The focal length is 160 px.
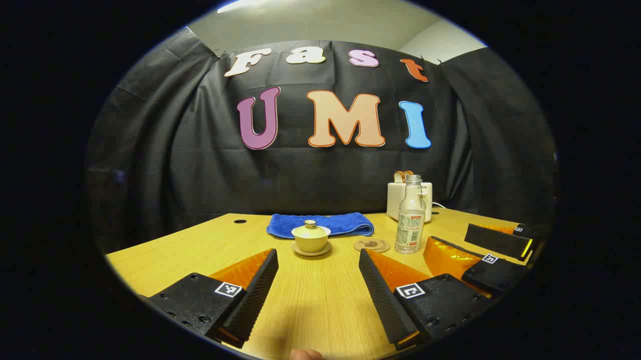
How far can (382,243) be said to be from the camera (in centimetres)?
33.5

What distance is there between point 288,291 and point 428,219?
0.500 metres

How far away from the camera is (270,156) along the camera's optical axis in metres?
0.667

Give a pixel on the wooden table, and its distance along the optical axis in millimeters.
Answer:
(321,300), 163 millimeters

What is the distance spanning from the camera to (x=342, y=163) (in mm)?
669

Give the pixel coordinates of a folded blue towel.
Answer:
(321, 223)

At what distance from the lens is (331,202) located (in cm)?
68.9

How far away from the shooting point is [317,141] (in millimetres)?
655

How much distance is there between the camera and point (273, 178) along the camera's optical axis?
676 mm

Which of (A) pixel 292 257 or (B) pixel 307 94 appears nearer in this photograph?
(A) pixel 292 257

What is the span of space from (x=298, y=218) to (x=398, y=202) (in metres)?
0.362

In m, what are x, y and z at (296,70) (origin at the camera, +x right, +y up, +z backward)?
(-0.119, 0.690, -0.647)

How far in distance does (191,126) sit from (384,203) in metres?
1.124

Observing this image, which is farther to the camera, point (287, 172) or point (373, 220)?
point (287, 172)

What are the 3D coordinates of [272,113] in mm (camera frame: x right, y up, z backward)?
(-210, 363, -641)

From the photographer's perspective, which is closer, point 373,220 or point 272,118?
point 373,220

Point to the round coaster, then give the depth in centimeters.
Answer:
(371,244), 33.7 centimeters

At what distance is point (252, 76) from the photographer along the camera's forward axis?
0.645 meters

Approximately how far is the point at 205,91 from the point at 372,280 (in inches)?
46.25

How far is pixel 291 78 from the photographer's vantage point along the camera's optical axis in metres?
0.647

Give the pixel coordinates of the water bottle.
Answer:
(410,215)
